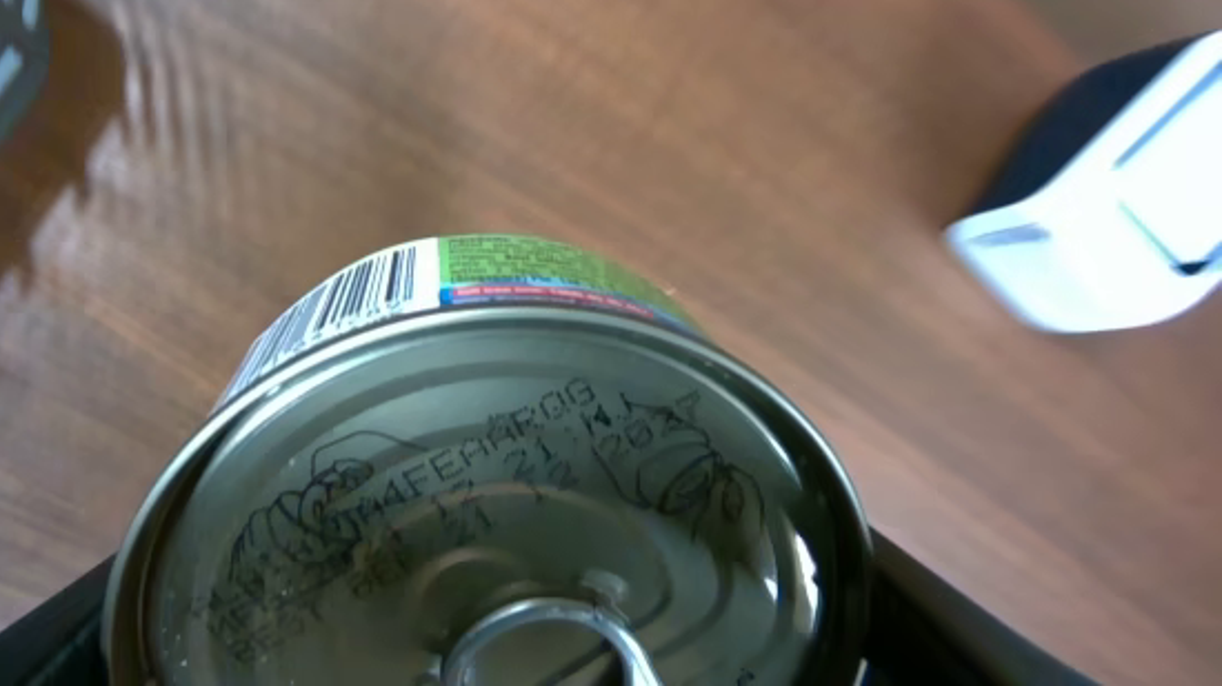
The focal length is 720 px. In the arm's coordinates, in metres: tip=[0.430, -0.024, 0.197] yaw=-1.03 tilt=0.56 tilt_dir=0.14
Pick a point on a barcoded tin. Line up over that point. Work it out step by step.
Barcoded tin: at (494, 493)
Where the gripper would land: (505, 542)
Error right in the picture ≈ -0.006 m
Error up in the picture ≈ 0.011 m
Picture right, in the arm's axes = (cos(yaw), sin(yaw)) = (cos(-1.03), sin(-1.03)) = (0.515, -0.857)
Picture up, in the arm's axes = (-sin(yaw), cos(yaw)) = (0.857, 0.515)
Move = error right · picture right + error up · picture up = -0.006 · (0.515, -0.857) + 0.011 · (0.857, 0.515) = (0.006, 0.011) m
Target = tip + move = (0.430, -0.024) + (0.006, 0.011) = (0.436, -0.013) m
Distance to move = √(0.006² + 0.011²) = 0.013 m
Lined up already (within 0.02 m)? 0.013 < 0.02, so yes
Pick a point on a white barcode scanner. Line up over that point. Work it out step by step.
White barcode scanner: at (1085, 240)
Where the gripper would land: (505, 542)
Error right in the picture ≈ 0.295 m
Error up in the picture ≈ 0.070 m
Picture right, in the arm's axes = (cos(yaw), sin(yaw)) = (cos(-1.03), sin(-1.03)) = (0.515, -0.857)
Picture up, in the arm's axes = (-sin(yaw), cos(yaw)) = (0.857, 0.515)
Move = error right · picture right + error up · picture up = 0.295 · (0.515, -0.857) + 0.070 · (0.857, 0.515) = (0.212, -0.217) m
Target = tip + move = (0.430, -0.024) + (0.212, -0.217) = (0.642, -0.241) m
Distance to move = √(0.212² + (-0.217)²) = 0.303 m
Lined up already (within 0.02 m)? 0.303 ≥ 0.02, so no
